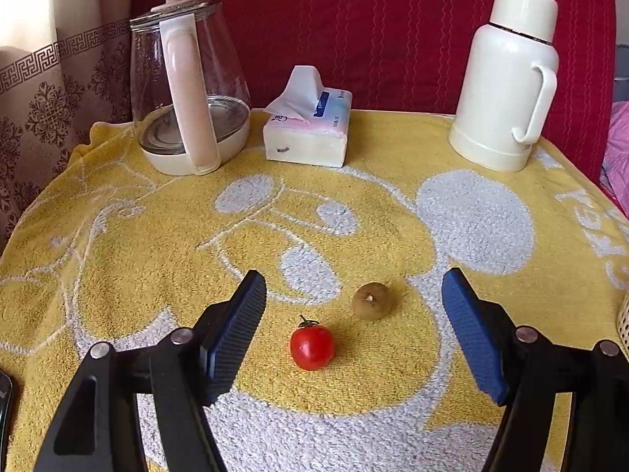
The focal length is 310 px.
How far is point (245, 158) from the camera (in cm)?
34.6
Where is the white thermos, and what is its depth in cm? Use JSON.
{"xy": [507, 78], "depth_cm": 31.5}
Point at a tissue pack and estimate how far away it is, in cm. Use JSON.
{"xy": [309, 126], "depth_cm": 32.2}
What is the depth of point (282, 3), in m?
0.708
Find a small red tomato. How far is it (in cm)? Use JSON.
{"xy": [312, 347], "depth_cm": 16.0}
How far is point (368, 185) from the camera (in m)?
0.318
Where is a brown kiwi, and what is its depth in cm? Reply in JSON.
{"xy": [371, 301], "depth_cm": 19.2}
